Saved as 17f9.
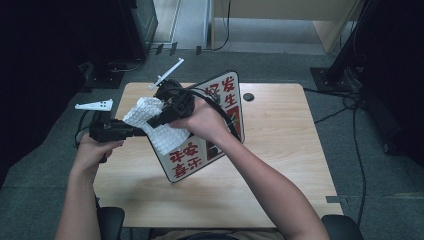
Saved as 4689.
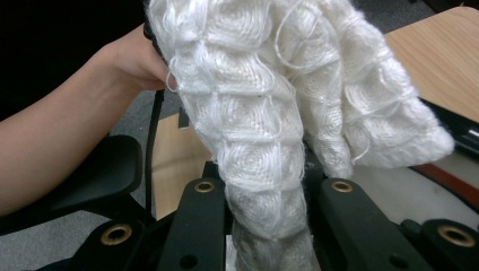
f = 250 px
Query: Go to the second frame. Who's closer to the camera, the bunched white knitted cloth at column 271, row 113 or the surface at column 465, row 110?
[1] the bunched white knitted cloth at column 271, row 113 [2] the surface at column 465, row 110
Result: [1] the bunched white knitted cloth at column 271, row 113
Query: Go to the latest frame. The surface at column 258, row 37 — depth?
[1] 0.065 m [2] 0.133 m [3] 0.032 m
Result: [1] 0.065 m
